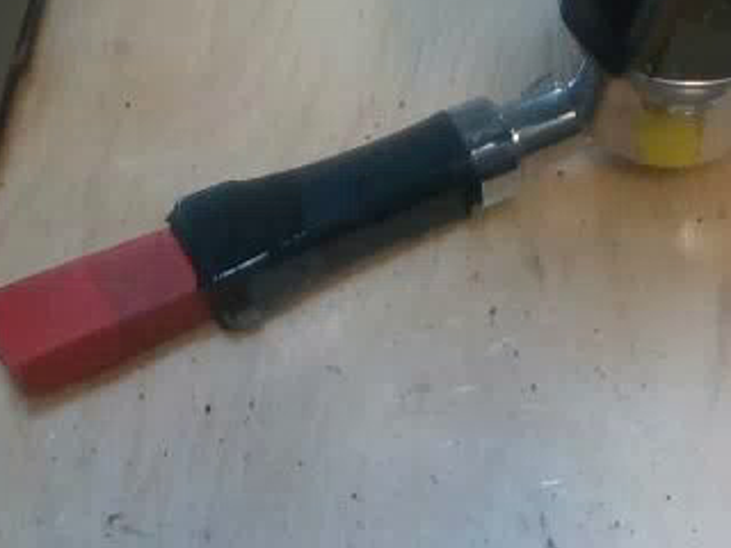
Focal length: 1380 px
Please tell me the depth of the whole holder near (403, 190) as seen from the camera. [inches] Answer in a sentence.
In camera coordinates, the whole holder near (403, 190) has a depth of 13.0in.
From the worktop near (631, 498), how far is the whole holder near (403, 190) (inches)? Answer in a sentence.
The whole holder near (403, 190) lies at a distance from the worktop near (631, 498) of about 3.6in.
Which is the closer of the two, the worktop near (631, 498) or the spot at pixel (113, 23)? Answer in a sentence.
Of the worktop near (631, 498) and the spot at pixel (113, 23), nearest the camera position is the worktop near (631, 498).
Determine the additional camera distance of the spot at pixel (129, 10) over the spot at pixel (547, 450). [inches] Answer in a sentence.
The spot at pixel (129, 10) is farther from the camera than the spot at pixel (547, 450) by 2.8in.
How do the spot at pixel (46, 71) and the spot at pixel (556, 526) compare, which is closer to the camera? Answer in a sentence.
The spot at pixel (46, 71) and the spot at pixel (556, 526) differ in depth, and the closer of them is the spot at pixel (556, 526).
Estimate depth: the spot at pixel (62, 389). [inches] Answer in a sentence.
Measured from the camera, the spot at pixel (62, 389) is 13.5in away.
